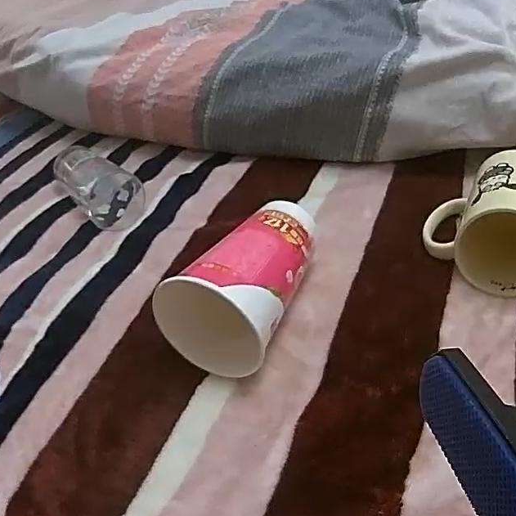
The pink cup seen at x=221, y=312 lies, in relation to the cream mug seen at x=507, y=231, on the left side of it in the image.
Toward the cream mug seen at x=507, y=231, the pink cup seen at x=221, y=312 must move in the image in this vertical direction: up.
